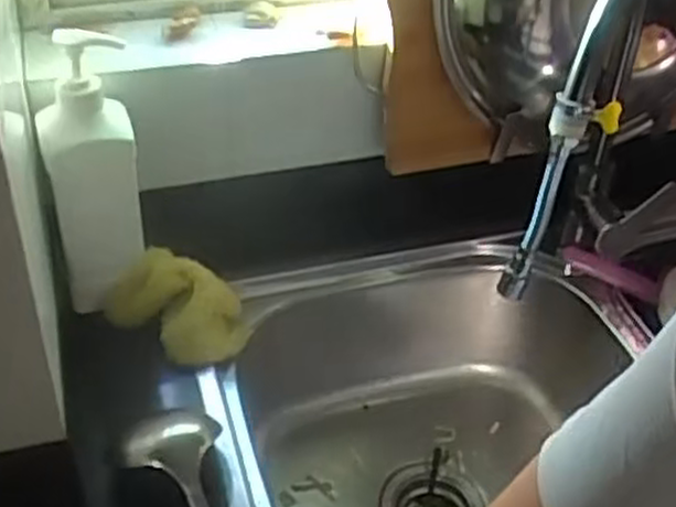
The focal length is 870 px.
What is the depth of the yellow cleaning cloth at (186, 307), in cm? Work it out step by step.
Edges: (122, 273), (243, 348)
True span ≈ 13.7 cm
Span in the image = √((243 − 122)² + (348 − 273)²) = 142 px
Distance = focal length × true span ÷ span in the image = 870 × 13.7 ÷ 142 = 83.9 cm
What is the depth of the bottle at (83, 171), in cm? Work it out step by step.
Edges: (70, 28), (100, 310)
True span ≈ 26.0 cm
Span in the image = √((100 − 70)² + (310 − 28)²) = 284 px
Distance = focal length × true span ÷ span in the image = 870 × 26.0 ÷ 284 = 79.6 cm
